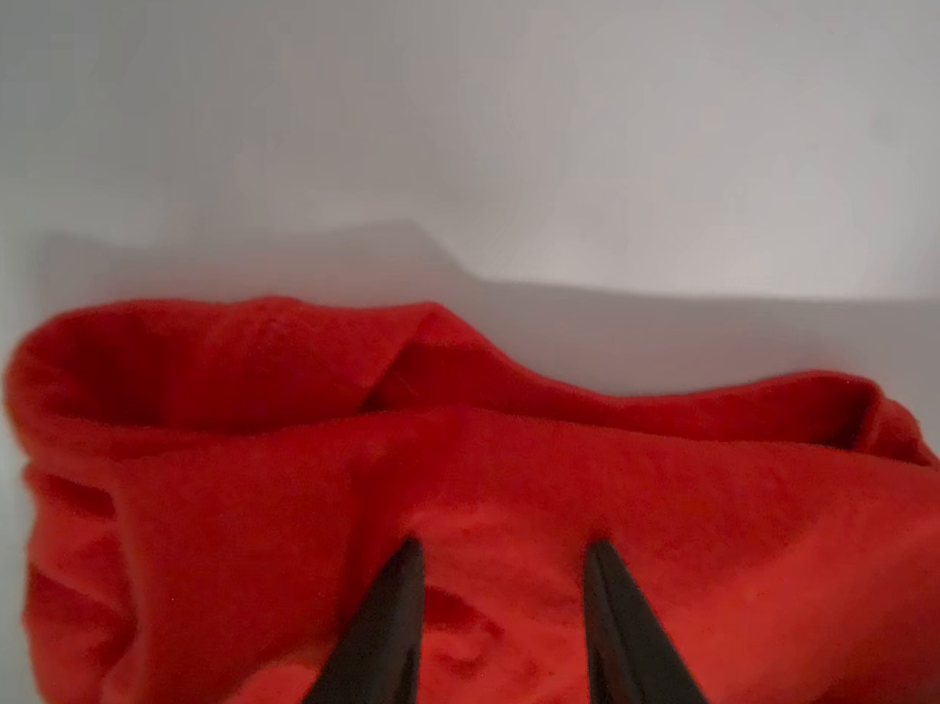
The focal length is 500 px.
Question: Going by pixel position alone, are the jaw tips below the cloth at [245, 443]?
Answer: yes

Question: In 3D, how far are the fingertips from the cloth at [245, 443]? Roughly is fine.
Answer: around 2 inches

